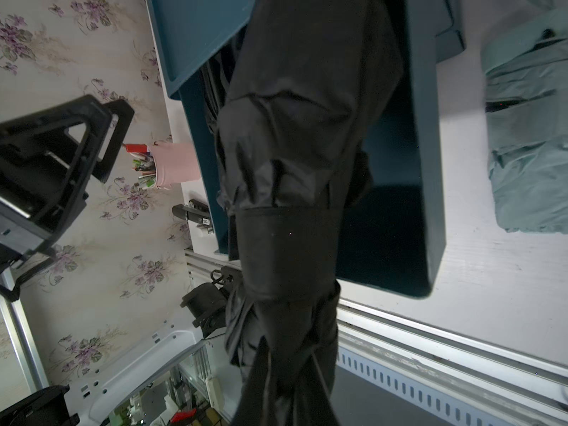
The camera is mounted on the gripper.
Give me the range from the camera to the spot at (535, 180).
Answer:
0.193 m.
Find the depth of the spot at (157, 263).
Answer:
0.699 m.
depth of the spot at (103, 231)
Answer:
About 0.604 m from the camera.
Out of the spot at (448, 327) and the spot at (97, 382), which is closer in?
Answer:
Going with the spot at (448, 327).
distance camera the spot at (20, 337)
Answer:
Looks like 0.486 m.
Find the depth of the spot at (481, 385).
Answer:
I'd say 0.295 m.
